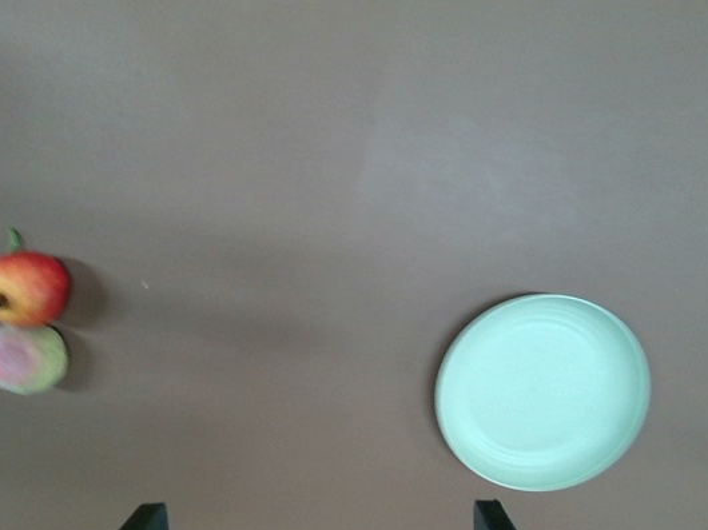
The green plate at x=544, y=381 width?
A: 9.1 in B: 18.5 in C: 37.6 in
A
